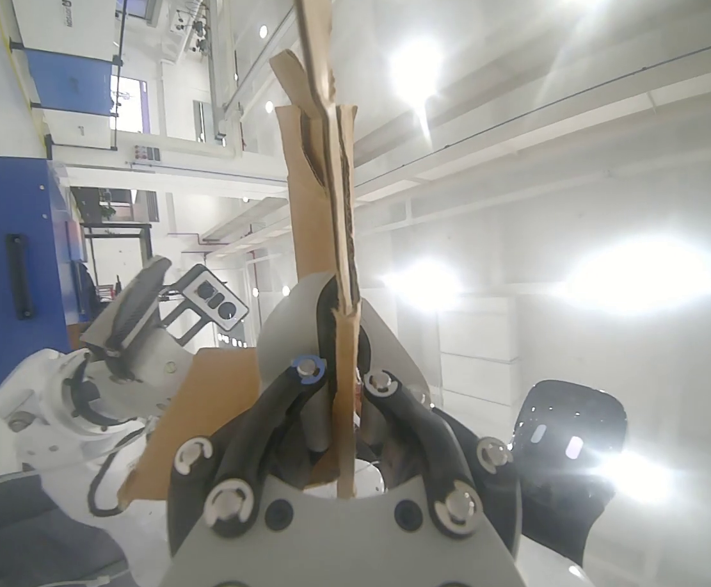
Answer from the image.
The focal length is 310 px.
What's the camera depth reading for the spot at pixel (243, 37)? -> 5.92 m
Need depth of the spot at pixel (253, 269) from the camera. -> 8.00 m
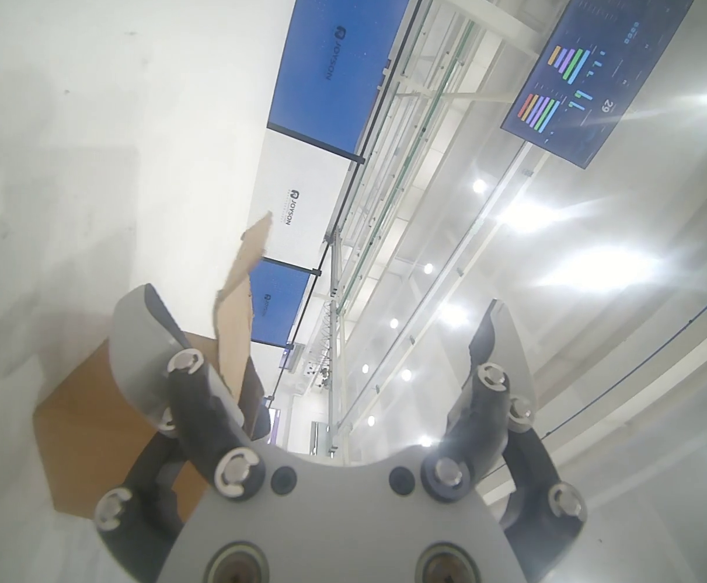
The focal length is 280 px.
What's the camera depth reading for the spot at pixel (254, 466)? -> 0.06 m
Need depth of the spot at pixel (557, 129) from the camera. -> 2.48 m
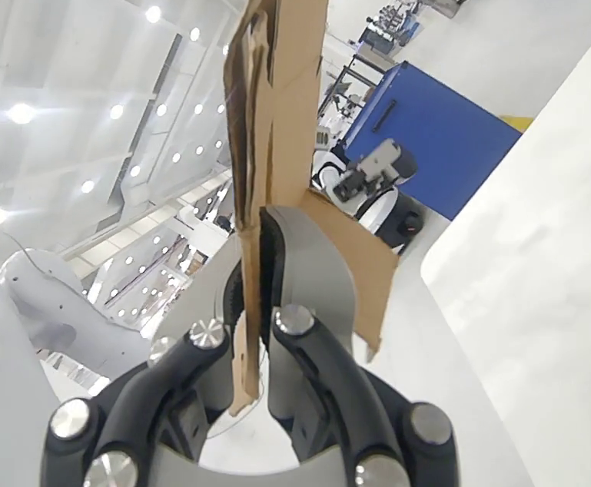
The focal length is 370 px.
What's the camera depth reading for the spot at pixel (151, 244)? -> 6.11 m
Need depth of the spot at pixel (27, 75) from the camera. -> 3.43 m
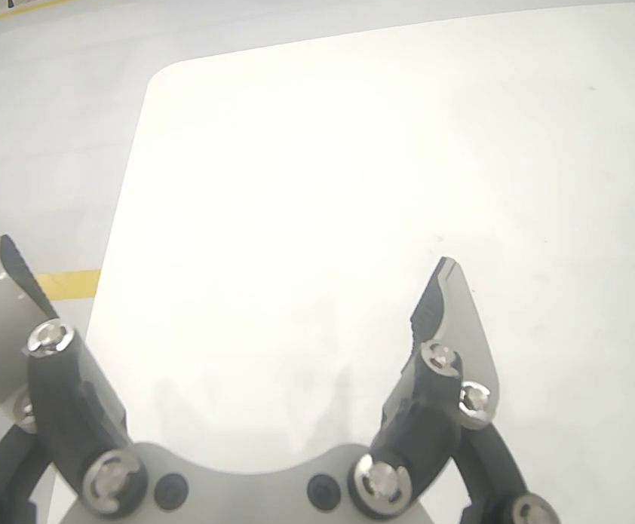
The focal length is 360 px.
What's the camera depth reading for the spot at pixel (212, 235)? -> 0.33 m
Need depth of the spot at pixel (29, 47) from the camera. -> 1.97 m
